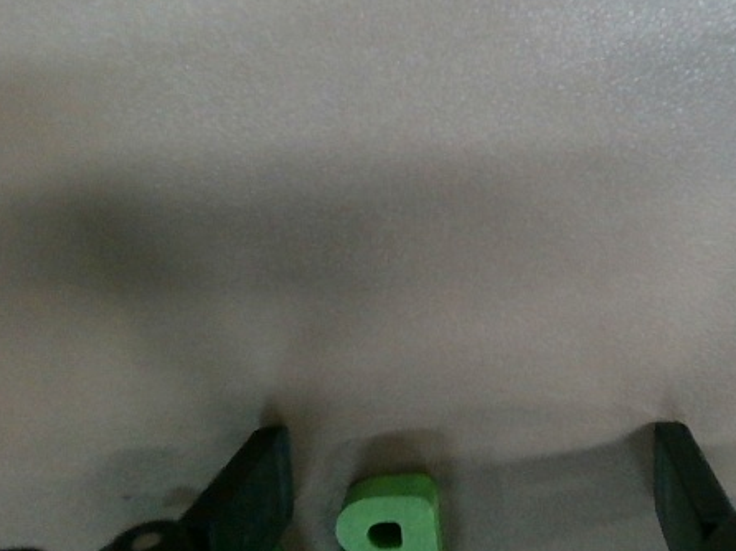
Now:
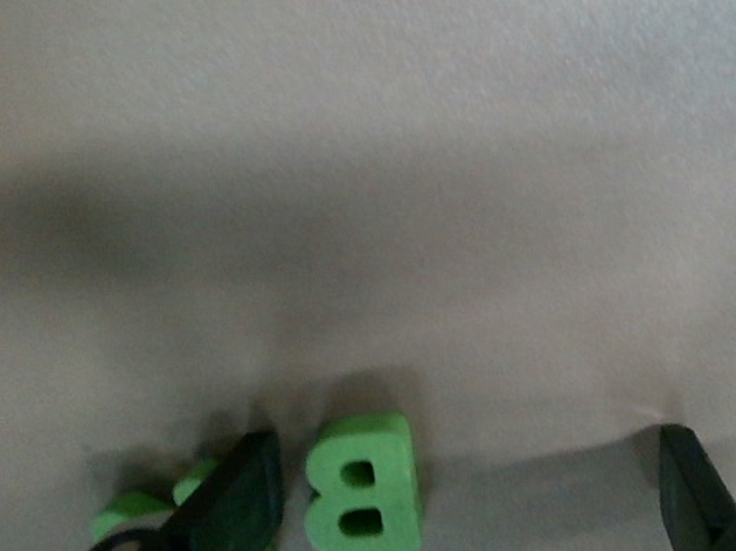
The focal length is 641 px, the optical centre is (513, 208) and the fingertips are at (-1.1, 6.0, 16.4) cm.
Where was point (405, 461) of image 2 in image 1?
[431, 523]
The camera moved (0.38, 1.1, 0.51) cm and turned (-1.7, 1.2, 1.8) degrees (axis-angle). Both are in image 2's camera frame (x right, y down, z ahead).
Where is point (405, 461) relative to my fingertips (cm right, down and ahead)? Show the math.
In image 1: (431, 523)
Lens distortion: small
Corrected for the turn = (431, 523) rotated by (1.7, -1.2, -1.8) degrees = (428, 503)
Disparity in y = 503 - 461 = 42 px
Pixels from centre = 503 - 208 = 295 px
Depth = (focal length × move down - pixels from centre × move ahead) / disparity = (641 × 1.1 - 295 × 0.51) / 42 = (705.1 - 150.45) / 42 = 554.65 / 42 = 13.2 cm
Right of the camera = (x - centre x) × depth / focal length = (405 - 513) × 13.2 / 641 = -2.2 cm
Down from the camera = (y - centre y) × depth / focal length = (461 - 208) × 13.2 / 641 = 5.2 cm
Offset = (right, down, depth) - fingertips = (-2.2, 5.2, 13.2) - (-1.1, 6.0, 16.4) = (-1.1, -0.8, -3.2) cm
Would the fingertips close on that exact spot? maybe
